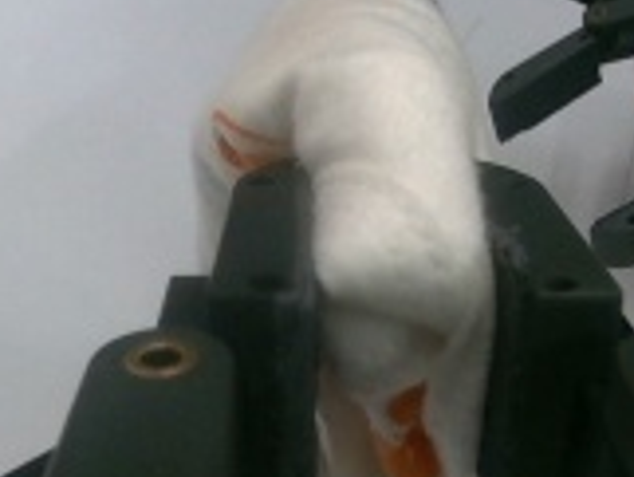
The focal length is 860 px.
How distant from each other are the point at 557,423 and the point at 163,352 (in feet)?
0.13

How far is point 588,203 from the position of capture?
361 millimetres

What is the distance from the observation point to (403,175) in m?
0.09

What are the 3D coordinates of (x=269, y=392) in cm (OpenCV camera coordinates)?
(-0.5, 1.5, 8.2)

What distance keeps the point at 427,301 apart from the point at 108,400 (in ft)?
0.11

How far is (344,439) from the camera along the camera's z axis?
98 mm

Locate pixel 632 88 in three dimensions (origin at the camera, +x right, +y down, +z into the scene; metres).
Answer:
(0.156, -0.073, 0.430)

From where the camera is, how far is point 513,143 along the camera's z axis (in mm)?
375

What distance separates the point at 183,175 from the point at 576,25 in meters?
0.25

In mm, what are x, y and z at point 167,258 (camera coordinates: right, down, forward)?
(-49, 7, 283)

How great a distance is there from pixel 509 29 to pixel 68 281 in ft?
0.88

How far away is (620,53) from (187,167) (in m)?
0.15

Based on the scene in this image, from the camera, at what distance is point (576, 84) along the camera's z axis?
28.8cm

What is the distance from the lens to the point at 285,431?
83 millimetres

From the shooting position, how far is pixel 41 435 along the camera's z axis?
229 mm

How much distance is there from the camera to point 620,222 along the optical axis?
24.6 cm

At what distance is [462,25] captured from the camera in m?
0.43
